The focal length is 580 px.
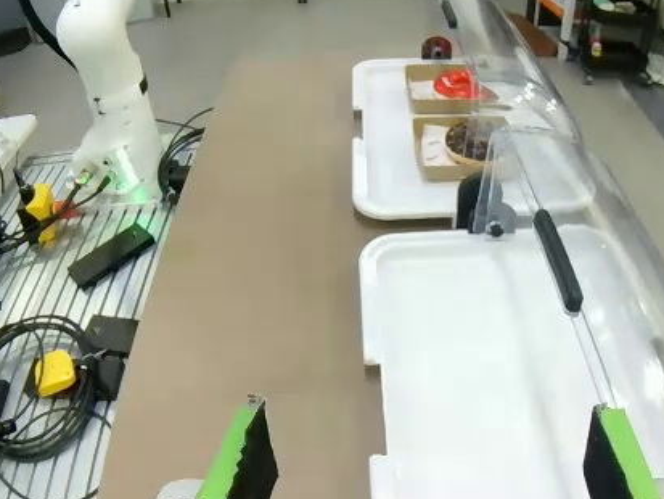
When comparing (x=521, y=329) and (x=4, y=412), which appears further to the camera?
(x=4, y=412)

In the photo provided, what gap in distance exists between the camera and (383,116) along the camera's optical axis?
0.901 m

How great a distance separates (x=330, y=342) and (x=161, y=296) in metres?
0.213

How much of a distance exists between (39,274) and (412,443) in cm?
73.6

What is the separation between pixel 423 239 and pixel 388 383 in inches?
7.61

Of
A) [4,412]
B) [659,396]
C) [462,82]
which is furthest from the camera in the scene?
[462,82]

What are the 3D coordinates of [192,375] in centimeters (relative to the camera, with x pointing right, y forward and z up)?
(-14.4, 57.4, -12.7)

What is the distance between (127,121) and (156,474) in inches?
27.40

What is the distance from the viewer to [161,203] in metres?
1.038

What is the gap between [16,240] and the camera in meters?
0.968

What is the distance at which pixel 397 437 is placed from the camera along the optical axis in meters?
0.496

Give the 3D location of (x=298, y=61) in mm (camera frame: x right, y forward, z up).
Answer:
(-72, 1111, 368)

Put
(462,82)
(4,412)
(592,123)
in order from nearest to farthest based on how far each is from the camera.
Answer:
(4,412)
(462,82)
(592,123)

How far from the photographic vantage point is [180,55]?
337.1 cm

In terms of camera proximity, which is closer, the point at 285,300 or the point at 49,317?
the point at 285,300

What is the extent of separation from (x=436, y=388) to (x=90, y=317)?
56.3cm

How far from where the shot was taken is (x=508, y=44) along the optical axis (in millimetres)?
756

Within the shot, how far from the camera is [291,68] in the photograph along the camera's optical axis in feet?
3.569

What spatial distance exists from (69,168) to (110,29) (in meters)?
0.404

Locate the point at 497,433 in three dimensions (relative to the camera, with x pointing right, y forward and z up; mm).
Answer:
(145, 489, -165)

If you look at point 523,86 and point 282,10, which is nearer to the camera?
point 523,86

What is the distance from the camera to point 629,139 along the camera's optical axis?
2426 mm

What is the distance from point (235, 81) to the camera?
3.485 feet
